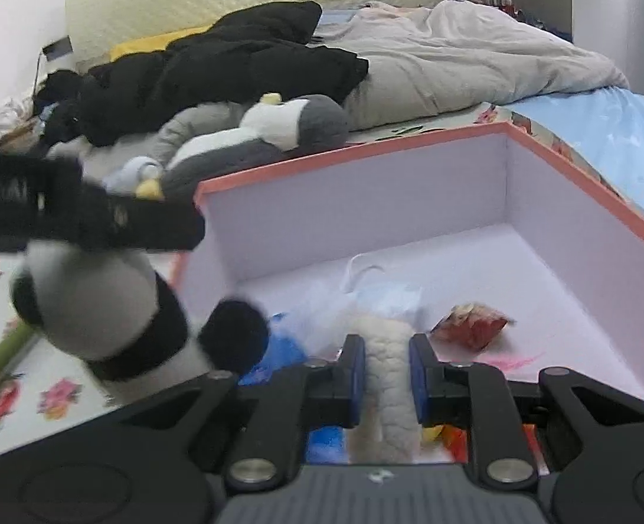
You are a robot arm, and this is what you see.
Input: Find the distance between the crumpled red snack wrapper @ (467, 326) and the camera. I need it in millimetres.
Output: The crumpled red snack wrapper @ (467, 326) sits about 309 mm away.
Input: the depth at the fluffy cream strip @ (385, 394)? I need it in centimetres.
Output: Roughly 12.1 cm.
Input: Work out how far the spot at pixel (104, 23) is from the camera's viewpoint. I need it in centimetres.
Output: The depth is 164.3 cm.
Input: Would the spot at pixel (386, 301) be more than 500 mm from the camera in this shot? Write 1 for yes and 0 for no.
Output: 0
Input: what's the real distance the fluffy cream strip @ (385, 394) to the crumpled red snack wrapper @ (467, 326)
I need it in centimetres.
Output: That's roughly 20.8 cm.
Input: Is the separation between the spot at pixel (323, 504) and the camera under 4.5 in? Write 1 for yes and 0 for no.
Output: 1
